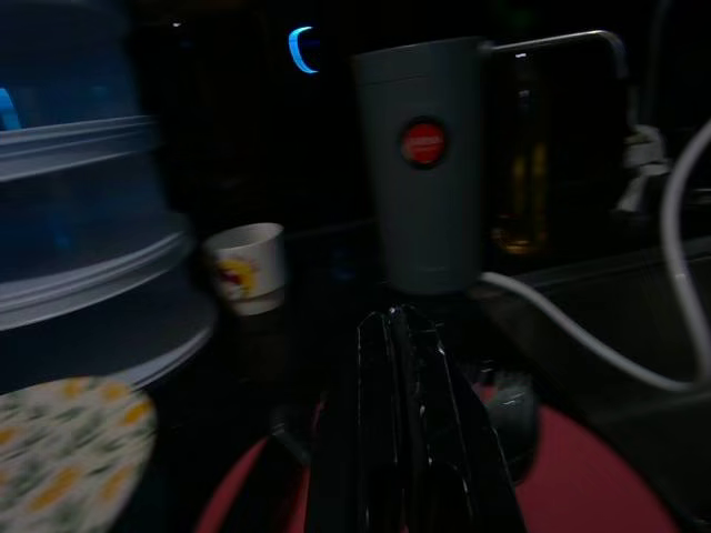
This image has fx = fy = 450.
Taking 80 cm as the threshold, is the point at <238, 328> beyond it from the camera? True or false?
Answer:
false
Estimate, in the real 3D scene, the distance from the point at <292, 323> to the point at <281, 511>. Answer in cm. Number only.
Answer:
24.6
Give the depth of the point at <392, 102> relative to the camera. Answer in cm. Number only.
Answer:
40.1
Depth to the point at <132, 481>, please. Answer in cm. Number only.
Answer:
20.2
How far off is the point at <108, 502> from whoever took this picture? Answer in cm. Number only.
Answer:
19.6
